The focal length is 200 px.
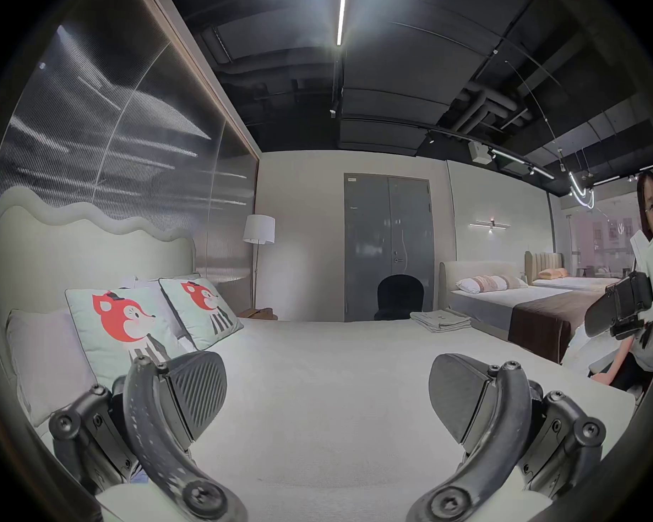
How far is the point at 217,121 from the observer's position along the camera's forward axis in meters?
1.595

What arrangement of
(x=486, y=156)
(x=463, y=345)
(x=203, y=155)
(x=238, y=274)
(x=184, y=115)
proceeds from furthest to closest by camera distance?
(x=486, y=156) > (x=238, y=274) > (x=203, y=155) > (x=184, y=115) > (x=463, y=345)

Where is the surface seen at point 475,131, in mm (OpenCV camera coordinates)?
(3081, -2707, 2841)

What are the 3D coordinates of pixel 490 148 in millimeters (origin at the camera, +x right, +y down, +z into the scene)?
(2592, -1782, 2152)

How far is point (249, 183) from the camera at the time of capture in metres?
2.721

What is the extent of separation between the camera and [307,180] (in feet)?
9.723

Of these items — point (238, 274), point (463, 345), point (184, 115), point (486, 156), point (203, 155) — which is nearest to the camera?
point (463, 345)

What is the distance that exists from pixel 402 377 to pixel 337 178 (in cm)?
290.7

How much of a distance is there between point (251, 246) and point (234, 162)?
1.246 metres

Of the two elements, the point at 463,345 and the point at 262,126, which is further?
the point at 262,126

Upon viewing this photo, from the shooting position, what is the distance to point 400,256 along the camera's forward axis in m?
2.954

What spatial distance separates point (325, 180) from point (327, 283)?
1.582 m

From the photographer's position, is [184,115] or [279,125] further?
[279,125]

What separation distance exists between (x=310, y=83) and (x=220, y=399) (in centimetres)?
369.0

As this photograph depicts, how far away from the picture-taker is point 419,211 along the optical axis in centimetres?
295.5

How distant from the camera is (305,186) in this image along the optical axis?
2.961 m

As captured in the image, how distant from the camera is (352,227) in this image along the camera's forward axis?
2.948 meters

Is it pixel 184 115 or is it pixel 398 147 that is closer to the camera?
pixel 184 115

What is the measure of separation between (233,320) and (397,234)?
2.608 metres

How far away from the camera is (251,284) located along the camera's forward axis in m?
2.835

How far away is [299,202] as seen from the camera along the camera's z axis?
2.954 meters

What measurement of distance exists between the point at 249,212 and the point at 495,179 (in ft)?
15.326

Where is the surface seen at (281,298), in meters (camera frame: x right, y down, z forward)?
(-0.662, 0.561, 2.906)
